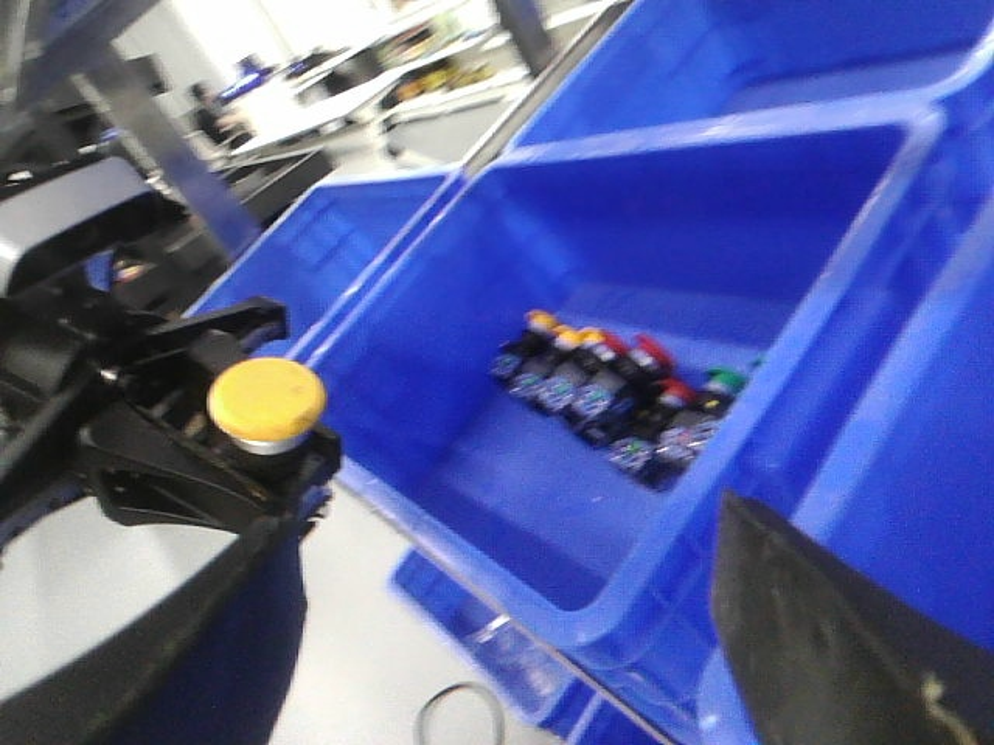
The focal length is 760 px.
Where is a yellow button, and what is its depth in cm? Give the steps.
Pixel: (267, 399)
Endpoints: (208, 399), (325, 399)
Size in the image = 325 - 208 = 117 px
Real size ~ 3.9 cm
Depth = focal length * real size / size in the image = 760 * 3.9 / 117 = 25.3 cm
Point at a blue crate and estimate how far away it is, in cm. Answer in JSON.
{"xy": [330, 249], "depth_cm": 107.1}
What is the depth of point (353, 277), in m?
1.092
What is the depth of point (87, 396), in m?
0.291
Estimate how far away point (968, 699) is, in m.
0.066
